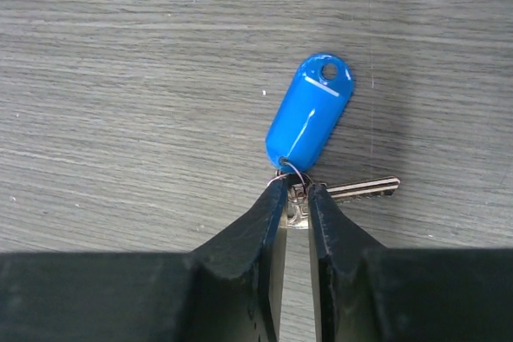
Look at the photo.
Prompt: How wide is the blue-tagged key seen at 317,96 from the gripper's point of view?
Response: 0.8 inches

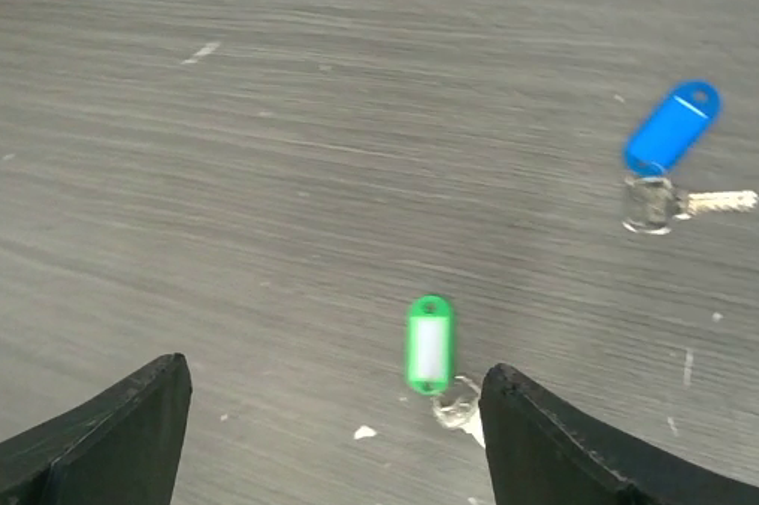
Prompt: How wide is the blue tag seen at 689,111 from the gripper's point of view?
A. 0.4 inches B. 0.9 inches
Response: B

